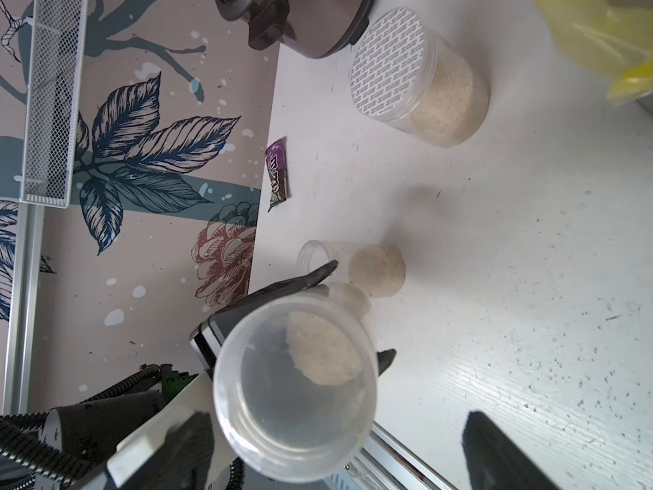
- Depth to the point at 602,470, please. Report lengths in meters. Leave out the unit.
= 0.234
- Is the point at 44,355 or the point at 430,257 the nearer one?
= point at 430,257
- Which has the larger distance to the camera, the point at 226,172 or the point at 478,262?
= point at 226,172
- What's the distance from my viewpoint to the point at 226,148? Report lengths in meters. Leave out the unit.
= 0.705
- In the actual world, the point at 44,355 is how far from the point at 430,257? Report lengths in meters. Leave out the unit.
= 0.682
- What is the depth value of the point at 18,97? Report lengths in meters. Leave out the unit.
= 0.501
